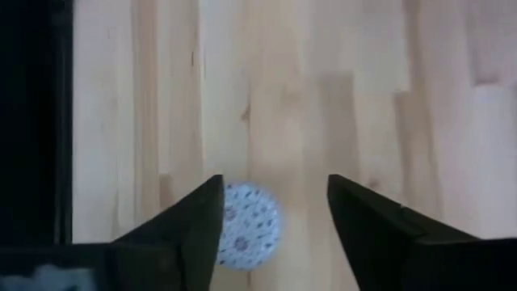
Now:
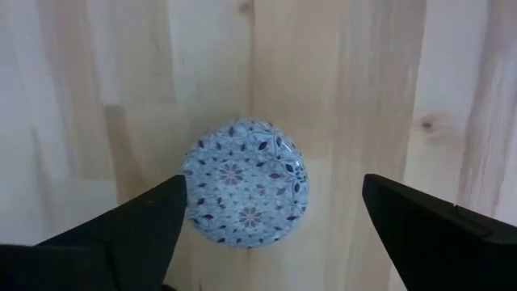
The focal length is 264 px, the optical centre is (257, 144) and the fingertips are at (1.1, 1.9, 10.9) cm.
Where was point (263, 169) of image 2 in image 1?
[247, 210]
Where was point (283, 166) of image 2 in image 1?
[259, 208]
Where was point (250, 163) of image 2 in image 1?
[240, 206]
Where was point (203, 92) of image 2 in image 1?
[219, 167]
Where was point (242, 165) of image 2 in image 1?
[236, 207]
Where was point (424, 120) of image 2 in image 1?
[370, 183]
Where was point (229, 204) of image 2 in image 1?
[228, 234]
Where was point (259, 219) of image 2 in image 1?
[246, 245]
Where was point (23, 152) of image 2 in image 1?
[107, 206]
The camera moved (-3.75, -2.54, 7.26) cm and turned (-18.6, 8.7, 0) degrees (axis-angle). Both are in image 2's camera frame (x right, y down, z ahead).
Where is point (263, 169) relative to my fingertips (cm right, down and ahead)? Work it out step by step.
In image 1: (247, 210)
Lens distortion: small
With the camera's turn undone = (247, 210) rotated by (18.6, -8.7, 0) degrees = (207, 123)
Disparity in x = 207 - 263 = -56 px
Pixels from centre = 207 - 257 = -50 px
Depth = (focal length * move right - pixels from centre * move ahead) / disparity = (264 * (-3.75) - (-50) * 7.26) / (-56) = (-990 - (-363)) / (-56) = -627 / (-56) = 11.2 cm
Right of the camera = (x - centre x) * depth / focal length = (263 - 257) * 11.2 / 264 = 0.3 cm
Down from the camera = (y - centre y) * depth / focal length = (169 - 144) * 11.2 / 264 = 1.1 cm
Offset = (right, down, depth) - fingertips = (0.3, 1.1, 11.2) - (1.1, 1.9, 10.9) = (-0.8, -0.8, 0.3) cm
Between the fingers? maybe
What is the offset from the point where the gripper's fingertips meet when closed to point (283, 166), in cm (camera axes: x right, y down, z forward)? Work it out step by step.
In image 1: (259, 208)
Lens distortion: small
With the camera's turn undone = (259, 208) rotated by (18.6, -8.7, 0) degrees = (219, 121)
Disparity in x = 219 - 283 = -64 px
Pixels from centre = 219 - 257 = -38 px
Depth = (focal length * move right - pixels from centre * move ahead) / disparity = (264 * (-3.75) - (-38) * 7.26) / (-64) = (-990 - (-275.88)) / (-64) = -714.12 / (-64) = 11.2 cm
Right of the camera = (x - centre x) * depth / focal length = (283 - 257) * 11.2 / 264 = 1.1 cm
Down from the camera = (y - centre y) * depth / focal length = (166 - 144) * 11.2 / 264 = 0.9 cm
Offset = (right, down, depth) - fingertips = (1.1, 0.9, 11.2) - (1.1, 1.9, 10.9) = (0.0, -1.0, 0.3) cm
Between the fingers? maybe
